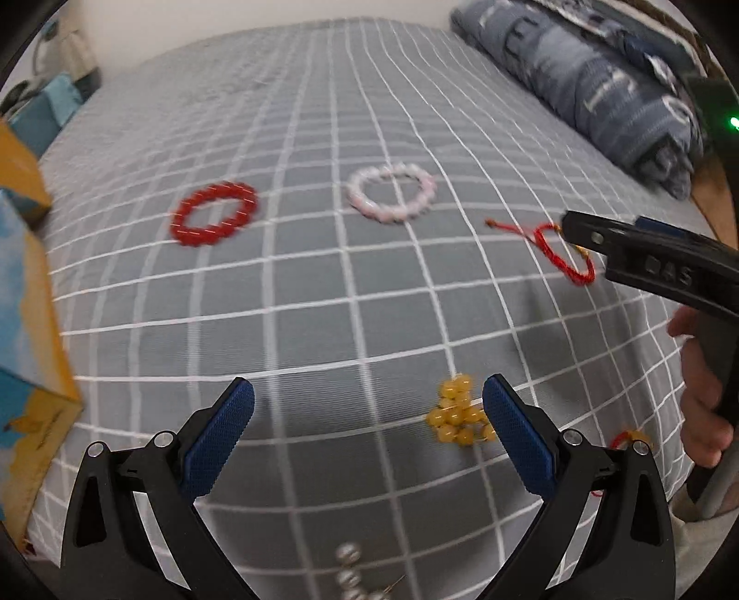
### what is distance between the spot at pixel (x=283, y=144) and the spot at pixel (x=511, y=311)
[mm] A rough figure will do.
267 millimetres

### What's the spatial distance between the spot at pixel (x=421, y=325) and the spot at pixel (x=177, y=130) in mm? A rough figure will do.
434 millimetres

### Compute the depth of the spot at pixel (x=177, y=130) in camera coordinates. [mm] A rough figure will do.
293 millimetres

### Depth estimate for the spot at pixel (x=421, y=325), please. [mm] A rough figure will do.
165 millimetres

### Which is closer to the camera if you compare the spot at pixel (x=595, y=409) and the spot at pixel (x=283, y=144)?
The spot at pixel (x=595, y=409)

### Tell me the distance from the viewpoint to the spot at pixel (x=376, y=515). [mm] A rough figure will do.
112 millimetres

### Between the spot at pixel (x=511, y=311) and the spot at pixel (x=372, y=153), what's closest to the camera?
The spot at pixel (x=511, y=311)

